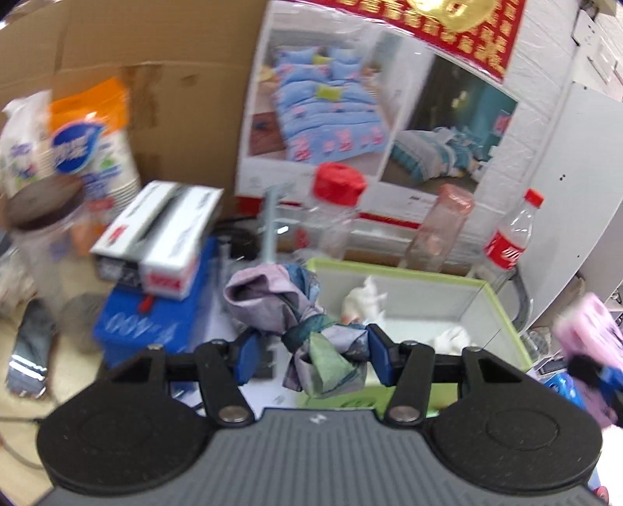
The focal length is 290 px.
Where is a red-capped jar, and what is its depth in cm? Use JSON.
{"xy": [323, 231], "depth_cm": 31.8}
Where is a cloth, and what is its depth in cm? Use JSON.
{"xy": [329, 355], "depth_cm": 11.9}
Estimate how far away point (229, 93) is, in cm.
31.9
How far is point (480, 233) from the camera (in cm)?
54.2
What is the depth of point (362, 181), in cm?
29.1
